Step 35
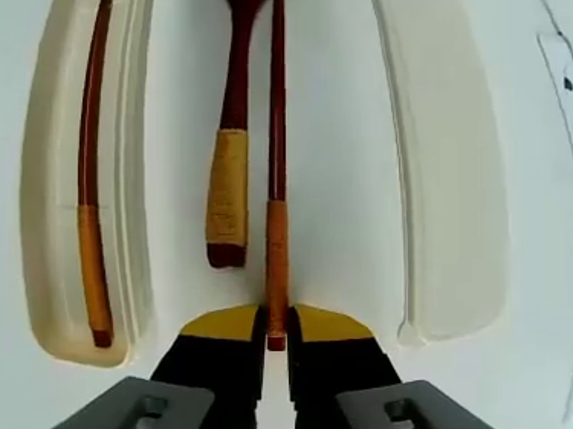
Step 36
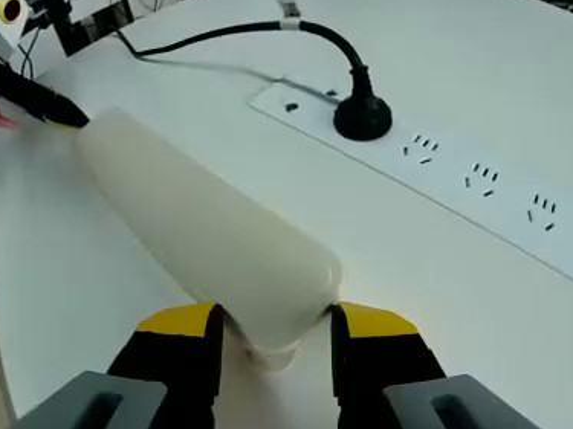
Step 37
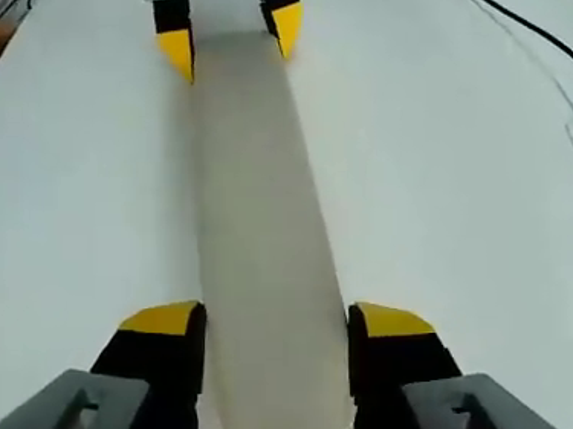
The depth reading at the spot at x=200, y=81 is 6.3 inches.
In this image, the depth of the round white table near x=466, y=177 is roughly 7.2 inches.
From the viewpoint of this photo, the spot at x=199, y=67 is 6.9 inches away.
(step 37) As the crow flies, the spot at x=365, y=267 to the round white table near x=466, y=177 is 3.6 inches.
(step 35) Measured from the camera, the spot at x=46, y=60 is 4.4 inches away.
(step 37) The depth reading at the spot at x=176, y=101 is 7.8 inches.
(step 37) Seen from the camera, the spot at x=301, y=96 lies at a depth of 8.0 inches.
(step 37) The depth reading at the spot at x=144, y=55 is 8.5 inches.
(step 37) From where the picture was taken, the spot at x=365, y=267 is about 6.4 inches away.
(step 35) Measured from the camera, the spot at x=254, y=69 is 5.1 inches away.
